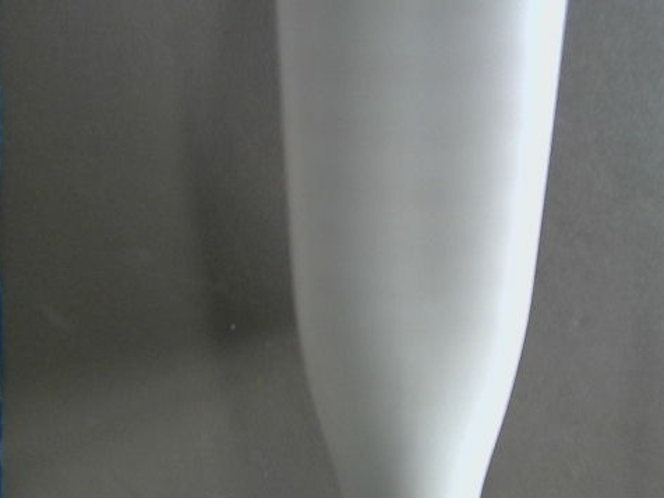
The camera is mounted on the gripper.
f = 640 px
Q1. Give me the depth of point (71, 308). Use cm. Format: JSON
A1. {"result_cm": 18.0}

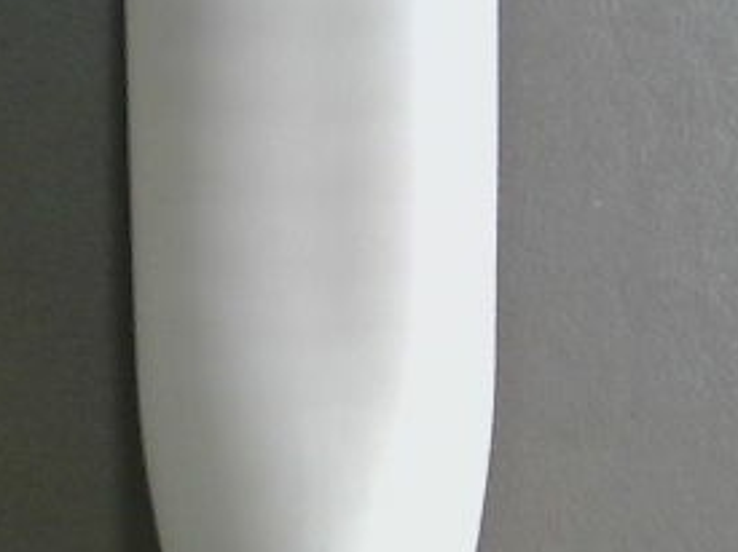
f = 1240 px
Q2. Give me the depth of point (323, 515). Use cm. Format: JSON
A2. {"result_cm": 11.8}

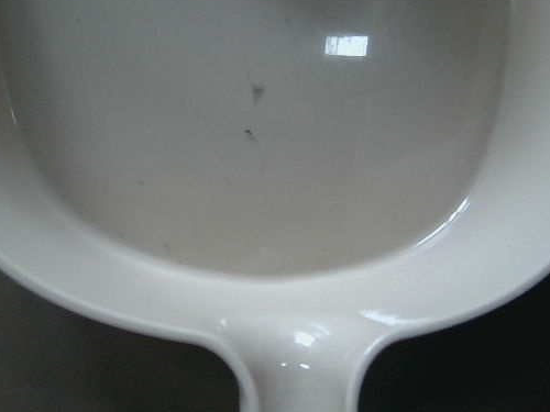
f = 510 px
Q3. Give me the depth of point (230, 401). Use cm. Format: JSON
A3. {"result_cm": 19.2}

